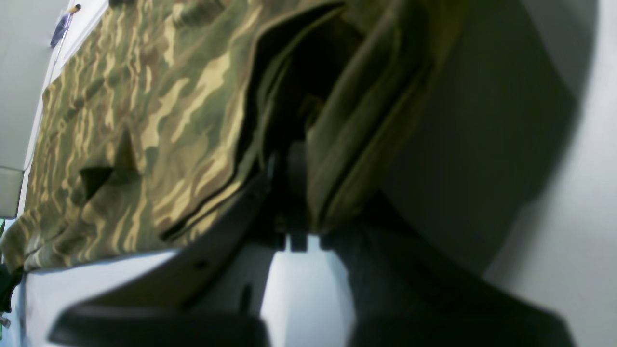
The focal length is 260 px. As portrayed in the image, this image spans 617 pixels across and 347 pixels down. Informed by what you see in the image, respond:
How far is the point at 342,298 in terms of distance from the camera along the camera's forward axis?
117 mm

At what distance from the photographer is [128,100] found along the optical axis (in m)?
0.276

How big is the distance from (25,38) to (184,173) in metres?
0.716

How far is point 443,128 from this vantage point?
0.352ft

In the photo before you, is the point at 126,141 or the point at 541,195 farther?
the point at 126,141

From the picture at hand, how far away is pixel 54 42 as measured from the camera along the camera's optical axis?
571 millimetres

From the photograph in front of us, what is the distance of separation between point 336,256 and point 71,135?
1.412 feet

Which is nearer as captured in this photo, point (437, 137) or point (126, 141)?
point (437, 137)

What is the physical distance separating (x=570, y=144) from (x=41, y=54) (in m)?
0.877

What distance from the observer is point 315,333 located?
0.396 ft

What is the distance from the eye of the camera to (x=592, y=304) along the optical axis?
0.076 m

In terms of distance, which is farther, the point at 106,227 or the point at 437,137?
the point at 106,227

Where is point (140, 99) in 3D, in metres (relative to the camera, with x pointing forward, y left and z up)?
(0.262, 0.169, 0.074)

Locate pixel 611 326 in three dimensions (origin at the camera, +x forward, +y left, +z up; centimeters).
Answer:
(7.3, -8.6, -4.4)

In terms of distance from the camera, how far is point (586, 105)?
0.085 metres

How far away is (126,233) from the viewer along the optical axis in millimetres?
204

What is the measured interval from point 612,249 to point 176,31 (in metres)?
0.312

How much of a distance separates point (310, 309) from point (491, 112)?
0.371 ft

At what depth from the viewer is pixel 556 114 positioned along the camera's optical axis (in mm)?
89

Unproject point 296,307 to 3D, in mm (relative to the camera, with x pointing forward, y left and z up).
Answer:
(129, 6, -65)
